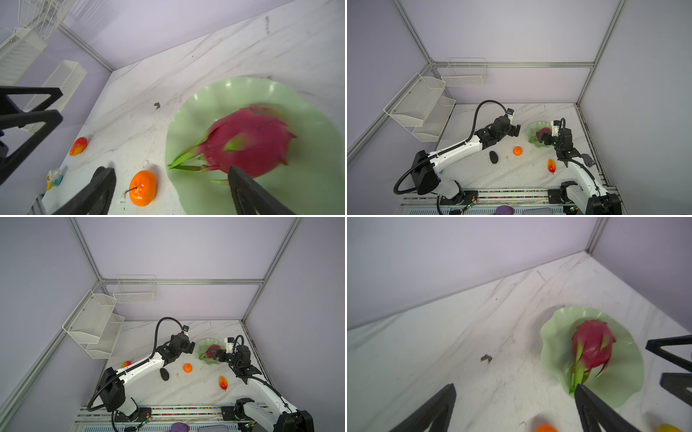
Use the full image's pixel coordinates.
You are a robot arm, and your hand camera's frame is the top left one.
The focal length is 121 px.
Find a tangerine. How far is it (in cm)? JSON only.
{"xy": [143, 187], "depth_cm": 25.0}
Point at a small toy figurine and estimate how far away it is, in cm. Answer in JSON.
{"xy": [54, 178], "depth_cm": 49.8}
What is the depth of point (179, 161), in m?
0.21
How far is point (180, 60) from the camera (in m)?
0.46
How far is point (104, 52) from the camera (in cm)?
73.7
